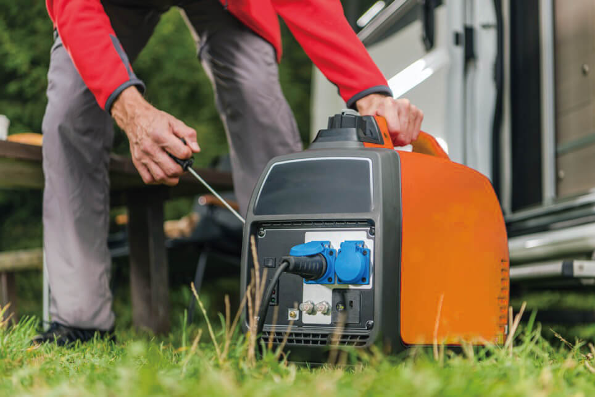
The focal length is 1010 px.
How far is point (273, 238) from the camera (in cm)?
219.3
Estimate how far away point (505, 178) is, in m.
3.435
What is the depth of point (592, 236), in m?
2.753
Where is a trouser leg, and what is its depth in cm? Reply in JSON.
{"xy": [79, 187], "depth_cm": 272.2}
